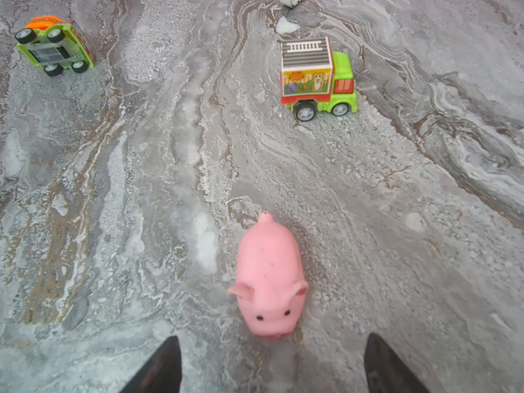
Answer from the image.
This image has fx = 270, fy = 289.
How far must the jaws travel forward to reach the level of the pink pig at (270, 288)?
Approx. 0.9 inches
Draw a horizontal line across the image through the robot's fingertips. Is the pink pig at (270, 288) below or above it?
Above
